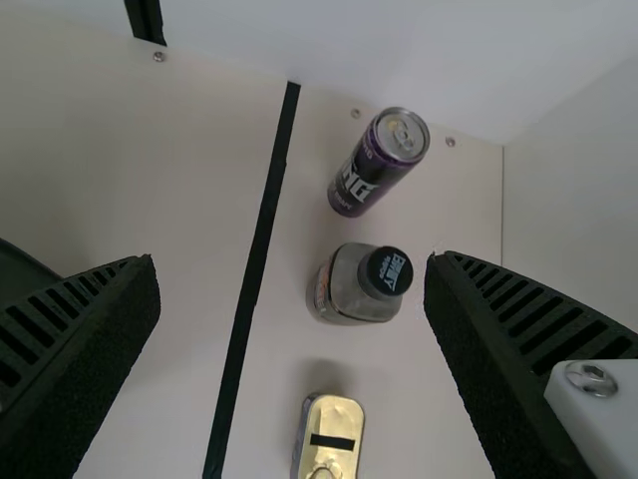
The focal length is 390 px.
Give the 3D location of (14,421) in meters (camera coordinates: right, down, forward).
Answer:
(-0.048, 0.029, 0.061)

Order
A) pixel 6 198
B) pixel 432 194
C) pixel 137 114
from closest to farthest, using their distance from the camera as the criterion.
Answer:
pixel 6 198, pixel 137 114, pixel 432 194

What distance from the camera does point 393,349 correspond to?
0.45m

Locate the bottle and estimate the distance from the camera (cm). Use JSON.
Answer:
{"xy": [362, 283], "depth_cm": 29.8}

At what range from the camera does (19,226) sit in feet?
1.28

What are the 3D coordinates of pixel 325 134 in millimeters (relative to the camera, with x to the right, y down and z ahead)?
(7, -134, 504)

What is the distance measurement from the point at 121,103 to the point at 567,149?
0.52 metres

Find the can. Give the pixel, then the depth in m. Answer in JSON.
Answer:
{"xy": [378, 165], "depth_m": 0.355}

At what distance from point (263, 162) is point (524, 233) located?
33.7 centimetres

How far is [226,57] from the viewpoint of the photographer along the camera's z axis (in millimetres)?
488

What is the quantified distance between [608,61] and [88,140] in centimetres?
56.4

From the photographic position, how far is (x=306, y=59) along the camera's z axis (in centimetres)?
47.0

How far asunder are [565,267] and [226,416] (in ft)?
1.27

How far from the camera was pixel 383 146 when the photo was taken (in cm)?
34.1

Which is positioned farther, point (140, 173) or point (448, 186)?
point (448, 186)

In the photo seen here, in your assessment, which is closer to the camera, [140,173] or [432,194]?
[140,173]

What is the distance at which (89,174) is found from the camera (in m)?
0.42

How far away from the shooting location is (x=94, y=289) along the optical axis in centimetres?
9.4

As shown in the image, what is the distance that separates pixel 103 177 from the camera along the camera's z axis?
16.64 inches
